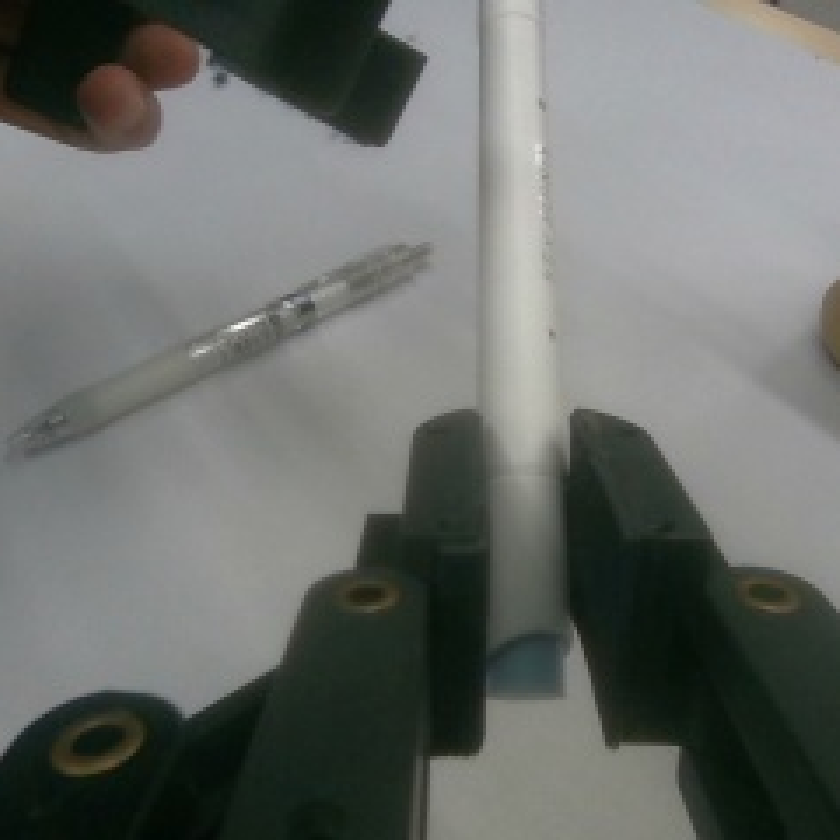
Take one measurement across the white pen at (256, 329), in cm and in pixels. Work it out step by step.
Actual span ≈ 14.6 cm
Edge pixels: (12, 445), (430, 248)
Span in the image = √((430 − 12)² + (445 − 248)²) = 462 px
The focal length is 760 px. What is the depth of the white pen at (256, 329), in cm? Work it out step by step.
Distance from the camera = focal length × actual span ÷ span in the image = 760 × 14.6 ÷ 462 = 24.0 cm
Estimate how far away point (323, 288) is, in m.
0.252
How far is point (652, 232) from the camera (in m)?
0.298
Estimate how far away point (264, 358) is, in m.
0.241
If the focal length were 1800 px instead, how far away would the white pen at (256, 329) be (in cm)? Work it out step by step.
Distance from the camera = focal length × actual span ÷ span in the image = 1800 × 14.6 ÷ 462 = 56.9 cm
